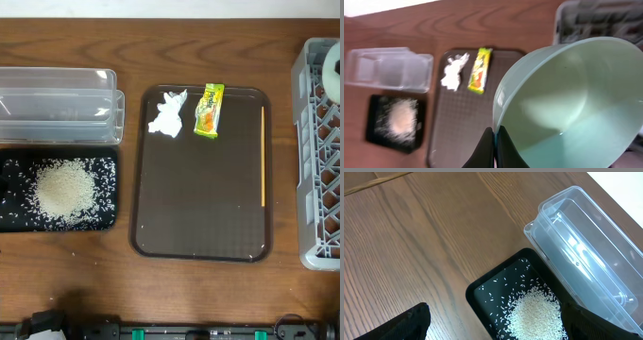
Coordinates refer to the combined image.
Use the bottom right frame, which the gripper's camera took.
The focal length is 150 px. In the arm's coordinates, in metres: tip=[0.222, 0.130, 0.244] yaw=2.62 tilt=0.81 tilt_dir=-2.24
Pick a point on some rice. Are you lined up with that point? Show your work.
Rice: at (532, 314)
Spot straight below the gripper: (475, 310)
Offset right in the image ≈ 0.127 m
Offset up in the image ≈ -0.007 m
Image right, in the arm's axes = (cos(yaw), sin(yaw)) = (cos(2.62), sin(2.62)) = (-0.867, 0.498)
Image up, in the arm's axes = (-sin(yaw), cos(yaw)) = (-0.498, -0.867)
Move = offset right × image right + offset up × image up = 0.127 × (-0.867, 0.498) + (-0.007) × (-0.498, -0.867) = (-0.107, 0.069) m
Target = tip + move = (0.222, 0.130) + (-0.107, 0.069) = (0.115, 0.199) m
Length of the move = √((-0.107)² + 0.069²) = 0.127 m
Lined up (within 0.02 m)? 0.127 ≥ 0.02, so no
